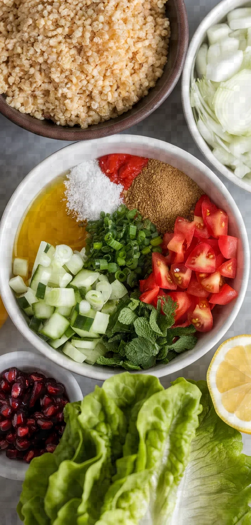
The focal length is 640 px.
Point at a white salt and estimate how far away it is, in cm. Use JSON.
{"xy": [91, 192], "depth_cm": 45.6}
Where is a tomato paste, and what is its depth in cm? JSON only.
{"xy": [122, 167], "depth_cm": 46.1}
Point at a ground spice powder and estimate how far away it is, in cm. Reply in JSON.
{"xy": [163, 194], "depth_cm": 44.8}
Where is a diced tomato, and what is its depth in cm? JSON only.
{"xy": [162, 272], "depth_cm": 44.0}
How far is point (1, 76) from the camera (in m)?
0.42
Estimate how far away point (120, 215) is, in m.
0.46
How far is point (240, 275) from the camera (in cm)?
43.4
